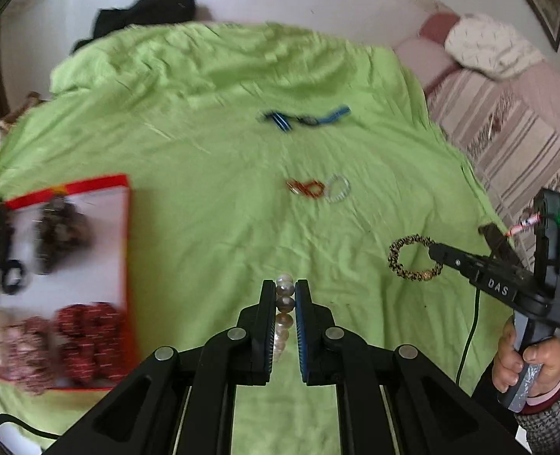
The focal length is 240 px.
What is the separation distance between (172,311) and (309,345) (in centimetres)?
18.5

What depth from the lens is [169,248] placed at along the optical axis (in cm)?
24.9

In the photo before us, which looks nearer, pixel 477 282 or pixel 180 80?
pixel 477 282

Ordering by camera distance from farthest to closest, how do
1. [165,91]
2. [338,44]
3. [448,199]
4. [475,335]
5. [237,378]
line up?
[338,44], [165,91], [448,199], [475,335], [237,378]

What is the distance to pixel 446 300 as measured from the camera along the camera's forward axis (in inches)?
10.34

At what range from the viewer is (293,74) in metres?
0.502

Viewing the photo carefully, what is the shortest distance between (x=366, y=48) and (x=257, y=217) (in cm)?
63.4

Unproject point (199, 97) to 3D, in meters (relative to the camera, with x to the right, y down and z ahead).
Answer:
(-0.186, -0.297, 0.460)

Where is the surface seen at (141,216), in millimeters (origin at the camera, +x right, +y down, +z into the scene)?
(-177, -13, 266)

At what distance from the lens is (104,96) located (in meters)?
0.361

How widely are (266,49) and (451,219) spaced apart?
57.0 centimetres

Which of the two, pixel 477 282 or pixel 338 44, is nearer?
pixel 477 282

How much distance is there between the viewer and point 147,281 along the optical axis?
0.219 meters

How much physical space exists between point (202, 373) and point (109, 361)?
157 millimetres

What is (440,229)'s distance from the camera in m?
0.358

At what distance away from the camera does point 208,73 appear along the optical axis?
454mm

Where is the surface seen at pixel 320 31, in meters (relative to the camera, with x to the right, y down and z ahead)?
(0.146, -0.732, 0.651)

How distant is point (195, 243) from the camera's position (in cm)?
26.1

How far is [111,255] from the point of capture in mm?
219

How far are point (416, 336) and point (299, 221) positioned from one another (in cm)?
21.3

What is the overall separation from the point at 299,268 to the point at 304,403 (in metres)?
0.151

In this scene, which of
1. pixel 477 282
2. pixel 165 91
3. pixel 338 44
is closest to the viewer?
pixel 477 282

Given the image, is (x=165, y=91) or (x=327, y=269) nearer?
(x=327, y=269)
